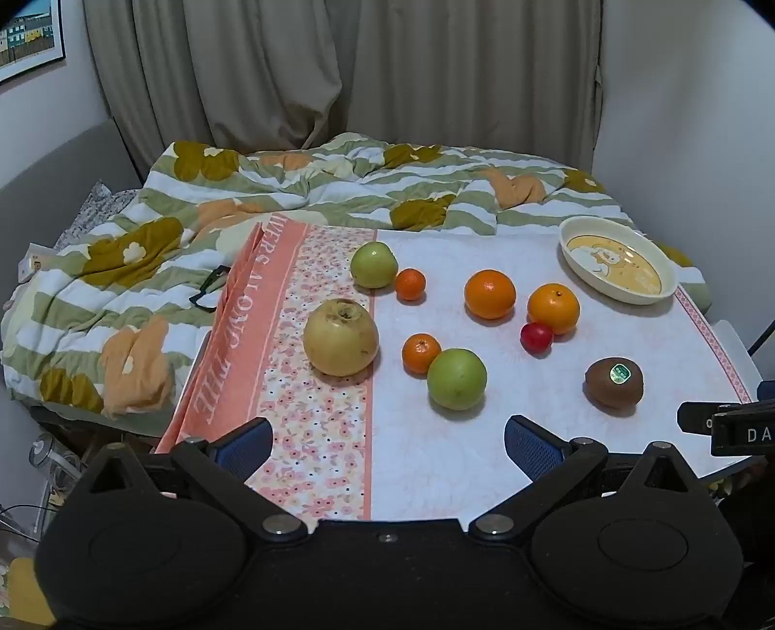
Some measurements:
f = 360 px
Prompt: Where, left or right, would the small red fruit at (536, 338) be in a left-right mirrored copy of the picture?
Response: Left.

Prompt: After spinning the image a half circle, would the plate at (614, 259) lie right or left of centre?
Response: Left.

